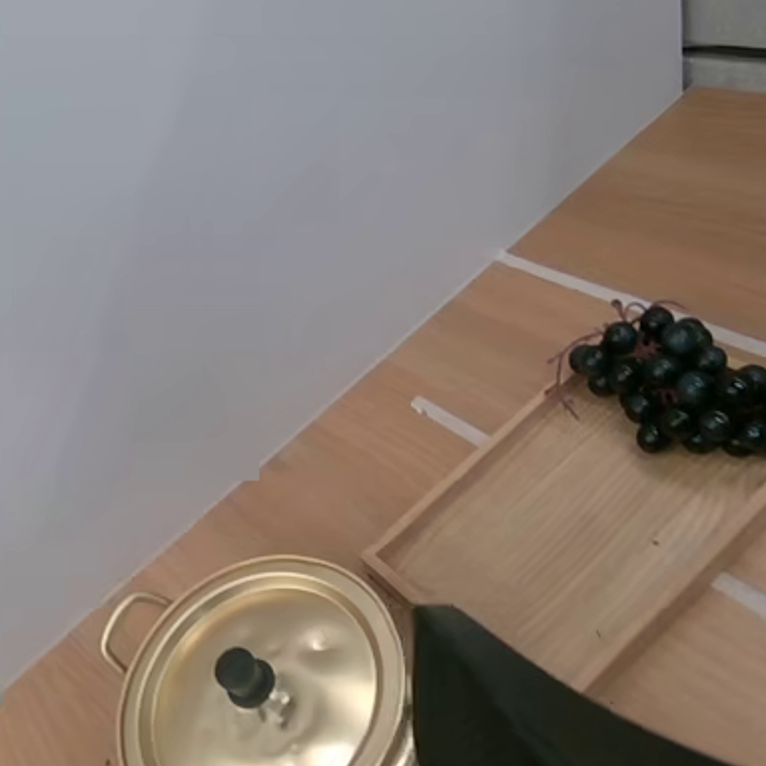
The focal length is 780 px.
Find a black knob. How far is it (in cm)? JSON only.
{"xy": [244, 677], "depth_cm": 40.1}
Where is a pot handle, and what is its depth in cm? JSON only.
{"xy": [136, 597], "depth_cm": 57.1}
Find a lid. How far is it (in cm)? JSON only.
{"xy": [262, 717], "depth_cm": 40.8}
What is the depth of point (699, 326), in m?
0.483
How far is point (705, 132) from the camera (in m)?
0.686
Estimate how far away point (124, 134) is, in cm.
44.2
